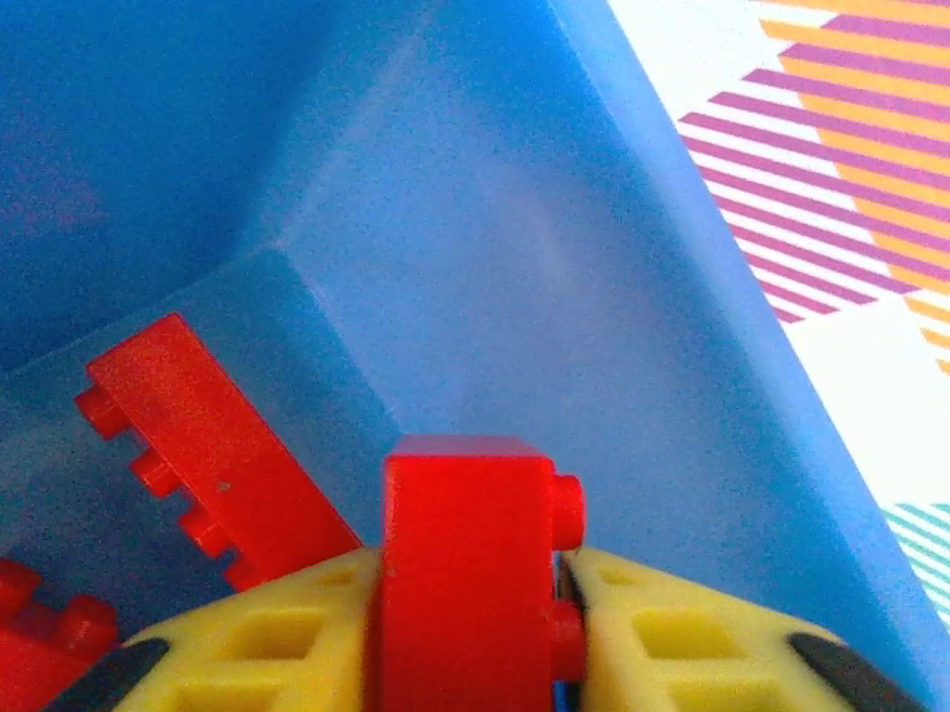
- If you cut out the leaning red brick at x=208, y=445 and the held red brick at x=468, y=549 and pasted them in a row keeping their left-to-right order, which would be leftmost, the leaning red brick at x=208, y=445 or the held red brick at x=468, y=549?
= the leaning red brick
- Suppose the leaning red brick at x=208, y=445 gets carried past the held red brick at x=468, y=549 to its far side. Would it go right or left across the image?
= right
